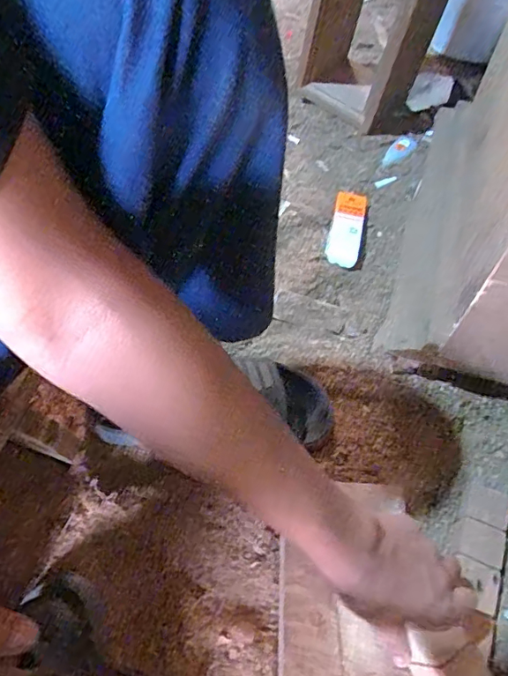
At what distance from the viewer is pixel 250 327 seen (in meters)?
0.375

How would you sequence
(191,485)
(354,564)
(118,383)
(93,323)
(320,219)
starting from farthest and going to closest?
1. (320,219)
2. (191,485)
3. (354,564)
4. (118,383)
5. (93,323)

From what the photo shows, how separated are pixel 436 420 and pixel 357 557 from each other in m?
0.279

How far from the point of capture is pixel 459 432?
54.9 cm

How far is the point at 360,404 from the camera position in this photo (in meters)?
0.565

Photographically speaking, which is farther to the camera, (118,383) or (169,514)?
(169,514)

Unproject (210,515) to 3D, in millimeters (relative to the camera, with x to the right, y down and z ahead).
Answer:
(-44, 179, 512)

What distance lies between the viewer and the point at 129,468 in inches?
20.91

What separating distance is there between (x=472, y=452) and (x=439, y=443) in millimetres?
34

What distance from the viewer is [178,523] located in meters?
0.512

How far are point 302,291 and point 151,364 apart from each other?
0.423 m

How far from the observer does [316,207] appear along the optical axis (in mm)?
719

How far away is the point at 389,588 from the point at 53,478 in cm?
35.5

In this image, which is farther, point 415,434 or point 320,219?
point 320,219

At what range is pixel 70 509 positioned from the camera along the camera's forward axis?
1.706ft

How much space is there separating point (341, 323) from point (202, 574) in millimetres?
319

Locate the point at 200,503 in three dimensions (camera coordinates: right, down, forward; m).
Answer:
(-0.054, 0.169, 0.514)

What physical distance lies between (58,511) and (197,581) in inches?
6.28

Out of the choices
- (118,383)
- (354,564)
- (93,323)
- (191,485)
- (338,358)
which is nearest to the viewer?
(93,323)

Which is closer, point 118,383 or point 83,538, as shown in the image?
point 118,383

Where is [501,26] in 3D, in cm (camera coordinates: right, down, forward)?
(39.6, -49.9, 79.0)

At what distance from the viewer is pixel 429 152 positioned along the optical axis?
748 millimetres

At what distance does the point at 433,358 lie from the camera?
528 mm
